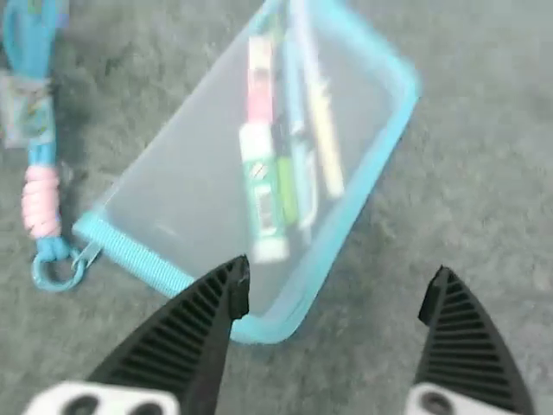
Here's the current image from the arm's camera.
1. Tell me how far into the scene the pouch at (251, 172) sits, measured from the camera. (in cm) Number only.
24.5
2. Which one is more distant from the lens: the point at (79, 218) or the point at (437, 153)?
point at (437, 153)
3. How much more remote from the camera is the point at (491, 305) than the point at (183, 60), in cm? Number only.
4.0
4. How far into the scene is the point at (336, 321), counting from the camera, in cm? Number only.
24.4
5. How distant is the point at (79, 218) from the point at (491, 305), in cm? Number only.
27.9
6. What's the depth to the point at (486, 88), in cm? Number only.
33.3
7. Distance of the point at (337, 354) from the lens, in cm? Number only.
24.0
